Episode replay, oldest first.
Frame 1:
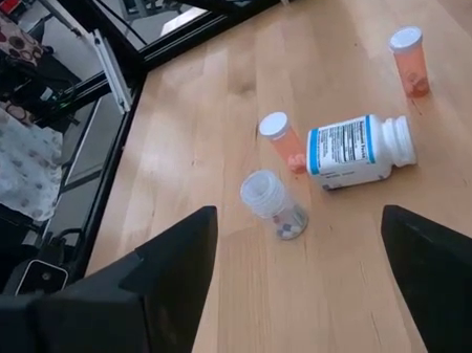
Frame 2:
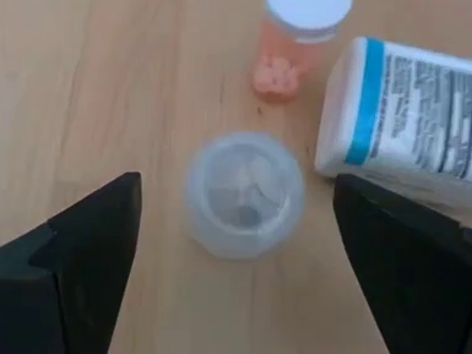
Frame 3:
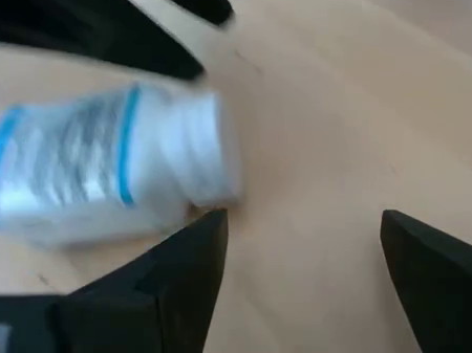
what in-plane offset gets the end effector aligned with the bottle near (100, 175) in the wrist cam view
left by 6.4 centimetres, then up by 1.6 centimetres
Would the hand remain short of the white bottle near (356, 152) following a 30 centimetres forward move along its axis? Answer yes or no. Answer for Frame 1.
no
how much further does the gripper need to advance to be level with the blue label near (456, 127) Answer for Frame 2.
about 2.5 centimetres
